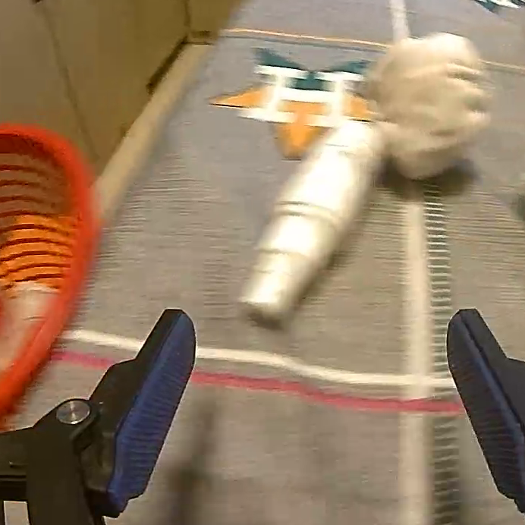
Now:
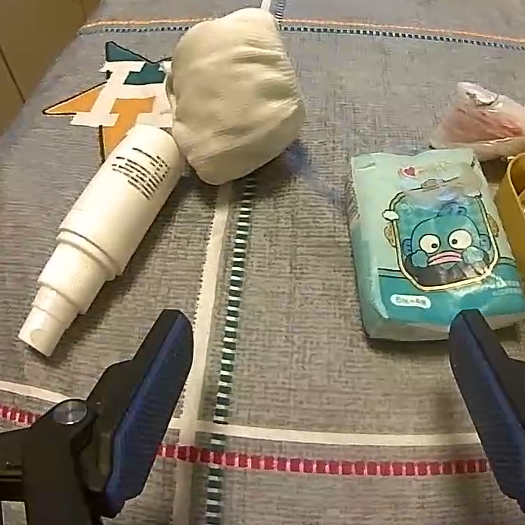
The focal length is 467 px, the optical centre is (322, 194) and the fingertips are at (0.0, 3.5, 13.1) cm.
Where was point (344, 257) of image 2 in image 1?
[521, 245]
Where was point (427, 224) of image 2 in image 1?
out of view
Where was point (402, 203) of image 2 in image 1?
out of view
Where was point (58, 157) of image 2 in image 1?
[235, 144]
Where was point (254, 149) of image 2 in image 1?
[453, 152]
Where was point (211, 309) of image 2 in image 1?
[421, 284]
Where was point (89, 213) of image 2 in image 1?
[322, 191]
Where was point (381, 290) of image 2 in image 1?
out of view
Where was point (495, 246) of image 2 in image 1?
out of view
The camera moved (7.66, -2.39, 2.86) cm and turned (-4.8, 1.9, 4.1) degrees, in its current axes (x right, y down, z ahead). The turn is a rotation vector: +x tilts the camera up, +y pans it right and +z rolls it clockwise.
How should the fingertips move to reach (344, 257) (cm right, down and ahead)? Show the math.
Same point in image 1: (521, 245)
Lens distortion: too large to triangulate
Depth: about 17.7 cm
Right of the camera = (x - centre x) * depth / focal length = (344 - 322) * 17.7 / 467 = 0.8 cm
Down from the camera = (y - centre y) * depth / focal length = (257 - 194) * 17.7 / 467 = 2.4 cm
From the fingertips = (right, down, depth) - fingertips = (0.8, 2.4, 17.7) - (0.0, 3.5, 13.1) = (0.8, -1.1, 4.6) cm
If I closed now, would that point be between the fingertips? no
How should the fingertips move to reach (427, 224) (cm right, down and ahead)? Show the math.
Same point in image 1: out of view, so can't triangulate
Depth: about 16.4 cm
Right of the camera = (x - centre x) * depth / focal length = (427 - 322) * 16.4 / 467 = 3.7 cm
Down from the camera = (y - centre y) * depth / focal length = (224 - 194) * 16.4 / 467 = 1.1 cm
From the fingertips = (right, down, depth) - fingertips = (3.7, 1.1, 16.4) - (0.0, 3.5, 13.1) = (3.7, -2.4, 3.3) cm
If I closed now, would that point be between the fingertips? no
